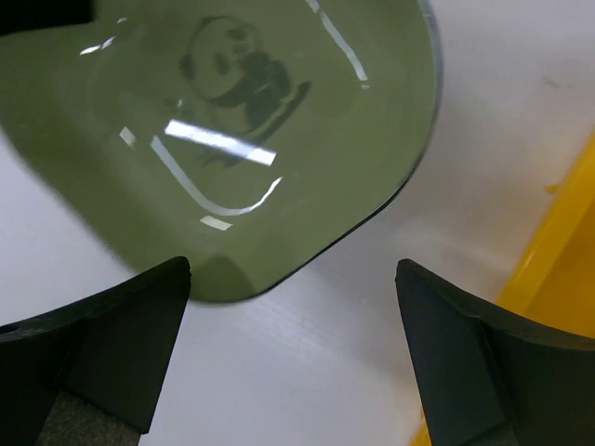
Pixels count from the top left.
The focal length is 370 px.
From the camera, how far is the spot at pixel (60, 210), in inches?
Answer: Around 13.2 inches
Compute the depth of the spot at pixel (353, 257) in camera coordinates. Report lengths in inches.
Answer: Around 9.8 inches
Quick one: depth of the spot at pixel (111, 432), in inches?
Answer: Around 3.6 inches
What is the distance between the camera and the spot at pixel (513, 63), in inches?
Answer: Around 8.5 inches
If you measured straight from the spot at pixel (60, 210) to the spot at pixel (457, 245) with a ruler, what would you get, in inches?
Answer: Around 13.5 inches
How far does the camera sit from the spot at pixel (407, 229), in inches?
Answer: Around 9.3 inches
